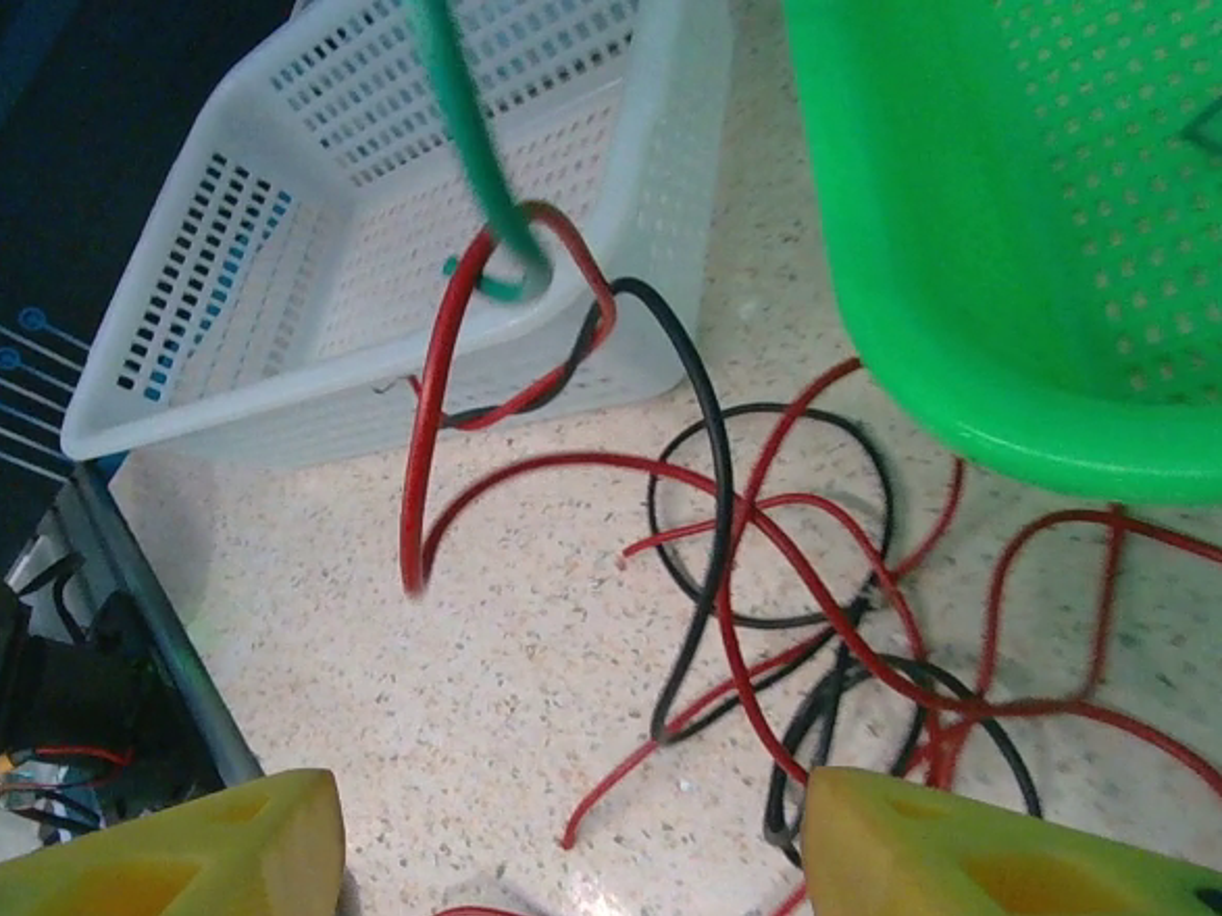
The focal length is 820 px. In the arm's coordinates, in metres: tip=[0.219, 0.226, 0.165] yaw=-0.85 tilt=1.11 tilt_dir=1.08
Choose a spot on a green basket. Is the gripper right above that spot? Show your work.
Green basket: at (1016, 155)
Where the gripper would land: (929, 904)
Gap right in the image ≈ 0.079 m
Gap up in the image ≈ 0.211 m
Image right, in the arm's axes = (cos(yaw), sin(yaw)) = (cos(-0.85), sin(-0.85)) = (0.660, -0.751)
Image up, in the arm's axes = (-sin(yaw), cos(yaw)) = (0.751, 0.660)
Move = gap right × image right + gap up × image up = 0.079 × (0.660, -0.751) + 0.211 × (0.751, 0.660) = (0.211, 0.080) m
Goal = tip + move = (0.219, 0.226) + (0.211, 0.080) = (0.430, 0.306) m
Distance to move = √(0.211² + 0.080²) = 0.226 m
Lined up (within 0.02 m)? 0.226 ≥ 0.02, so no
